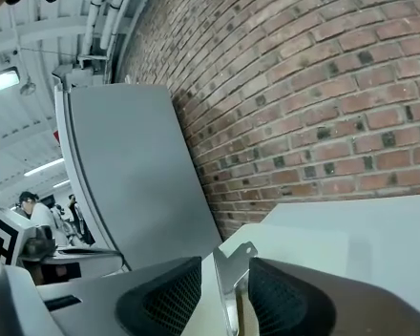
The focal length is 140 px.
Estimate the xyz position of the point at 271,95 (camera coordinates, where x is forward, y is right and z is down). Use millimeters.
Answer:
(454, 207, -256)

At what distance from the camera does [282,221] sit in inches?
15.88

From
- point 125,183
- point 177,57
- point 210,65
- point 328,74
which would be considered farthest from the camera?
point 177,57

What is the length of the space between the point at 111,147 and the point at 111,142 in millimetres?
24

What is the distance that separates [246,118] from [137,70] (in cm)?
121.2

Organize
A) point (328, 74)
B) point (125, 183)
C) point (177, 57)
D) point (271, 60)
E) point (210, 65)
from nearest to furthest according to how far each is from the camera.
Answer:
point (328, 74) < point (271, 60) < point (125, 183) < point (210, 65) < point (177, 57)

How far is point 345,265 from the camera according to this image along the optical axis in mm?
115

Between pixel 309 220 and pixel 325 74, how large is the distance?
43.6 cm

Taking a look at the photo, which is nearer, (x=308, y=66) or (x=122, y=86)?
(x=308, y=66)

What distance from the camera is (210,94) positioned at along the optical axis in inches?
25.54

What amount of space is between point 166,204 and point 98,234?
1.015ft

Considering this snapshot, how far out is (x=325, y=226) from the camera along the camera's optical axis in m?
0.288

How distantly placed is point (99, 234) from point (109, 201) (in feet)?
0.427

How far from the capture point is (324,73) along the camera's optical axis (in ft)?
1.032

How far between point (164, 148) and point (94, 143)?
0.997ft

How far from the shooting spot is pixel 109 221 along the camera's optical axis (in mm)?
469

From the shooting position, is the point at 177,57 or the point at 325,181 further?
the point at 177,57

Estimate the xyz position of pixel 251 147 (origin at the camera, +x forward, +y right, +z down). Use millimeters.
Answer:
(569, 167, -86)

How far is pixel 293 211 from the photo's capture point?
434mm

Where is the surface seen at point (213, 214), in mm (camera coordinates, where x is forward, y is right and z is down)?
(888, 19, 297)

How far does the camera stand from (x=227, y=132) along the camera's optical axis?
2.091 ft

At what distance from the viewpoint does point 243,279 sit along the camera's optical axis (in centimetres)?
14.4

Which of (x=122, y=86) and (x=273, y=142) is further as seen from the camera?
(x=122, y=86)
